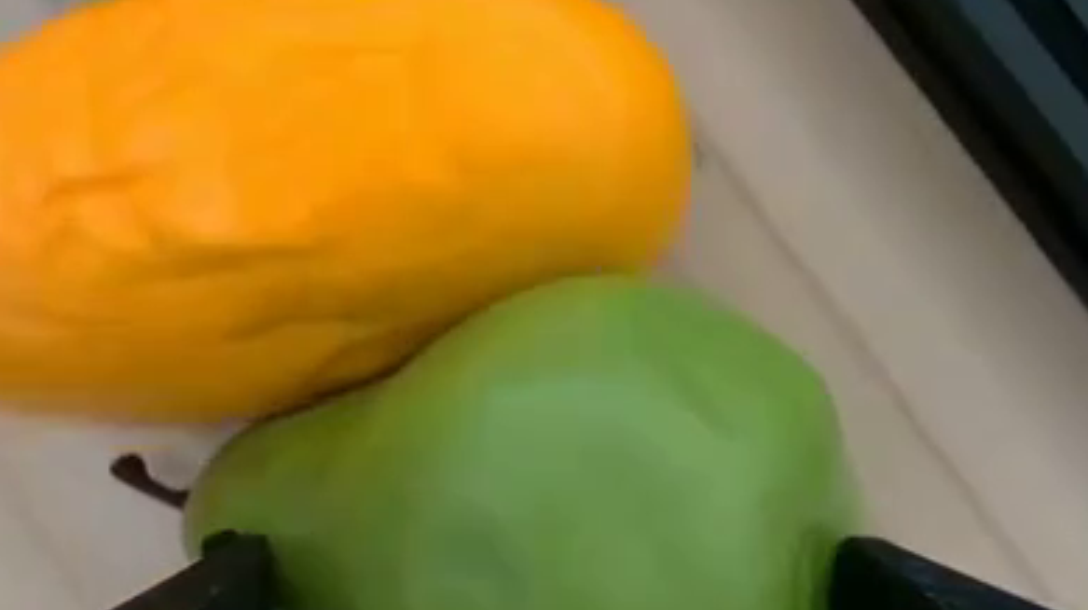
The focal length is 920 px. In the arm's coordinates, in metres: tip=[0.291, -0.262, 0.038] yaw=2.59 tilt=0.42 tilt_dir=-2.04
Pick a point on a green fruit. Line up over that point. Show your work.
Green fruit: at (555, 521)
Spot straight below the gripper: (573, 569)
Error right in the image ≈ -0.003 m
Error up in the image ≈ 0.006 m
Image right, in the arm's axes = (cos(yaw), sin(yaw)) = (cos(2.59), sin(2.59)) = (-0.852, 0.524)
Image up, in the arm's axes = (-sin(yaw), cos(yaw)) = (-0.524, -0.852)
Move = error right · image right + error up · image up = -0.003 · (-0.852, 0.524) + 0.006 · (-0.524, -0.852) = (-0.001, -0.007) m
Target = tip + move = (0.291, -0.262) + (-0.001, -0.007) = (0.290, -0.269) m
Distance to move = √((-0.001)² + (-0.007)²) = 0.007 m
Already lined up (within 0.02 m)? 0.007 < 0.02, so yes
